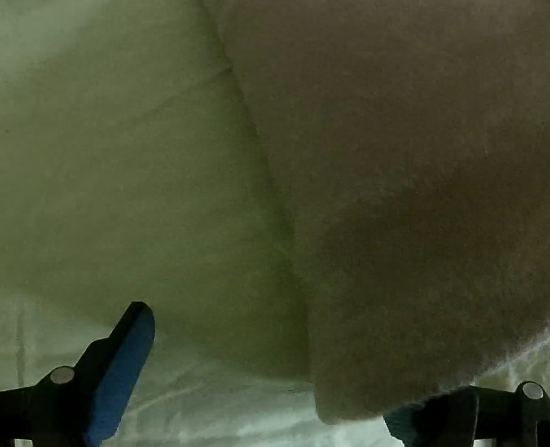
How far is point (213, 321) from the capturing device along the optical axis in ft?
0.414

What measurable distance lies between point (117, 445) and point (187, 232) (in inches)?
3.84

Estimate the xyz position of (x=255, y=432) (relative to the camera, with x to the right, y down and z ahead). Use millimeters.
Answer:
(-6, 78, 108)

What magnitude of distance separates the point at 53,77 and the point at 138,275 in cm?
14.8

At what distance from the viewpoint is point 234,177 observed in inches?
6.00

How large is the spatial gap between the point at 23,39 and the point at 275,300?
0.852 feet

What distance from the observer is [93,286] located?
0.129m

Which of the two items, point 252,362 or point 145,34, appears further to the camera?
point 145,34

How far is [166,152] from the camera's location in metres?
0.154

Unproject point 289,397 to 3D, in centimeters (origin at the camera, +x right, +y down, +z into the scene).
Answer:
(0.6, 6.5, 11.4)

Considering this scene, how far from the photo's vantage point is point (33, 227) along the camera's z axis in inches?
5.39

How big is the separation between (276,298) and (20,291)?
122mm

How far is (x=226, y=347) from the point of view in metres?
0.122

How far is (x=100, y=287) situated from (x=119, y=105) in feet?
0.324

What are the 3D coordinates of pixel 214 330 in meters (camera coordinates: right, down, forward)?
(-0.023, 0.042, 0.125)

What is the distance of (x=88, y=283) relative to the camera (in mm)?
129

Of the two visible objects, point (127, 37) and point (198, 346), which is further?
point (127, 37)

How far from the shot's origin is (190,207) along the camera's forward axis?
0.145 metres

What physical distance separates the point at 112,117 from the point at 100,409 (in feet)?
0.482

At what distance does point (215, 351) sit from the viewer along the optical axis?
0.121 metres

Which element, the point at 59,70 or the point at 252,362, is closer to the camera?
the point at 252,362
